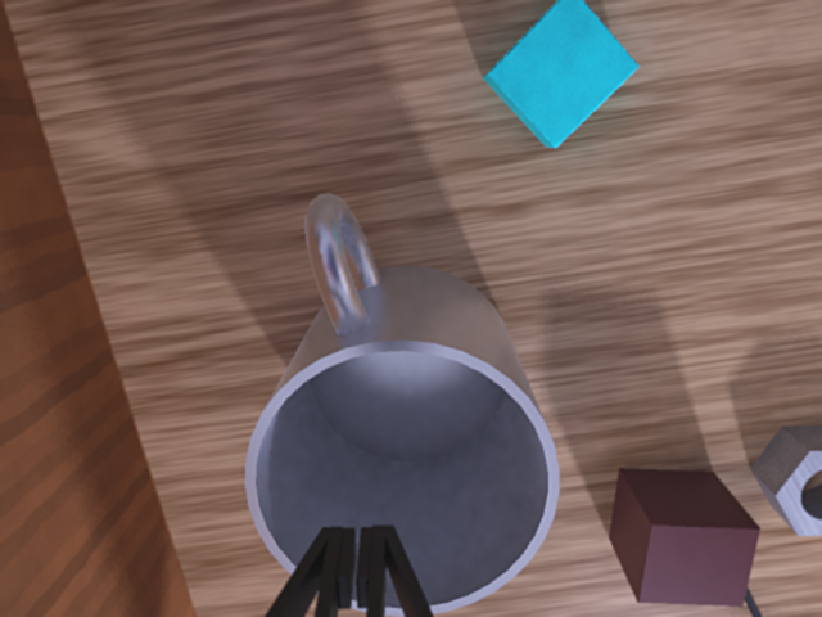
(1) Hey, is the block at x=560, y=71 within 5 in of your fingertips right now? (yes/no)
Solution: No
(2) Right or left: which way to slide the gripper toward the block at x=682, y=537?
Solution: Right
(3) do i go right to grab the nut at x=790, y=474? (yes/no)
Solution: Yes
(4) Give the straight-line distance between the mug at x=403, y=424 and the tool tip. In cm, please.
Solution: 14.1 cm
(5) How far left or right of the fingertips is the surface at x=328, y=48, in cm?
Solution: Left by 1.7 cm
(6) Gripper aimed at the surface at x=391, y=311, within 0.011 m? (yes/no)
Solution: No
